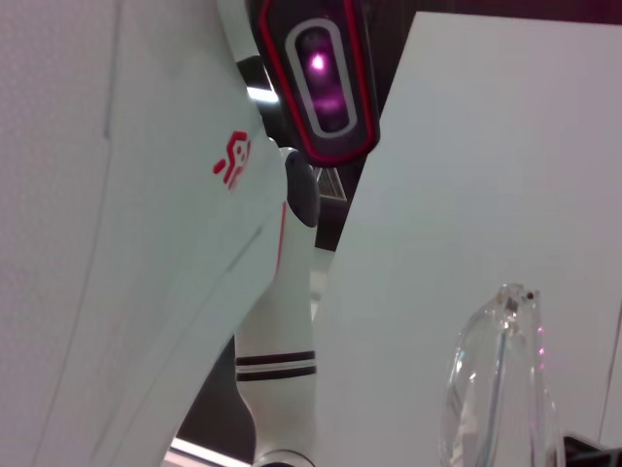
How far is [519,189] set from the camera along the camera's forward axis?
90.6 centimetres

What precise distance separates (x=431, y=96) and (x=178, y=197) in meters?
0.812

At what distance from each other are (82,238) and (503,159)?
2.691ft

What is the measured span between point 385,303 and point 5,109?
0.740 m

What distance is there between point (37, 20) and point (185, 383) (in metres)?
0.220

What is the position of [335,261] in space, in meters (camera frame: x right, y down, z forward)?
(0.028, 0.041, 0.914)

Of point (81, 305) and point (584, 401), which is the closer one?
point (81, 305)

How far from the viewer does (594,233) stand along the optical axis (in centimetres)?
86.3

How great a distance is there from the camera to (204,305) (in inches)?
12.98

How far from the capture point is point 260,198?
35.6 cm

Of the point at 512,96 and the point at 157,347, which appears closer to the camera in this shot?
the point at 157,347

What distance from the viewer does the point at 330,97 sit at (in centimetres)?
30.1

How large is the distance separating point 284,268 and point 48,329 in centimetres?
26.8

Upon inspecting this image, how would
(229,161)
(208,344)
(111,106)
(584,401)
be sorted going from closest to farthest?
1. (111,106)
2. (229,161)
3. (208,344)
4. (584,401)

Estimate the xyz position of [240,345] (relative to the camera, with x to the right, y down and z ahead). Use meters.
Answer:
(-0.061, 0.088, 0.466)

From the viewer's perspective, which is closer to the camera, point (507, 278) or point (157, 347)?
point (157, 347)

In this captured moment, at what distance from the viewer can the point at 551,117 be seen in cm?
94.3

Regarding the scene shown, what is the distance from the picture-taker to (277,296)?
0.466 metres

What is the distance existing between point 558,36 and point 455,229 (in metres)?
0.391

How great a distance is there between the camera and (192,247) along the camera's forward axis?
0.287m

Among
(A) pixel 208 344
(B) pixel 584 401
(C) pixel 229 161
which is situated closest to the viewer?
(C) pixel 229 161

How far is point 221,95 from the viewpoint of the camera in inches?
10.35

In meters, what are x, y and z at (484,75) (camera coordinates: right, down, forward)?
(0.280, -0.268, 0.994)
